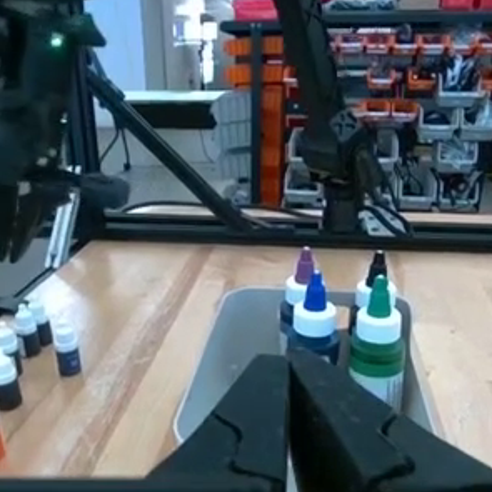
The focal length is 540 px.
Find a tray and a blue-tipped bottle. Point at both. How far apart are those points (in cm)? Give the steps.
Tray: at (242, 324), depth ≈ 42.3 cm
Blue-tipped bottle: at (314, 337), depth ≈ 34.5 cm
Difference in the image plane ≈ 4.4 cm
Depth difference = 42.3 − 34.5 = 7.8 cm
Straight-line distance = √(difference in the image plane² + depth difference²) = √(4.4² + 7.8²) = 9.0 cm
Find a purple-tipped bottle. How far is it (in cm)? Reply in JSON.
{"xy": [306, 264], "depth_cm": 37.6}
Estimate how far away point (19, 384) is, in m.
0.418
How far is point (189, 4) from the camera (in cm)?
444.7
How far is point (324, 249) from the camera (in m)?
0.731
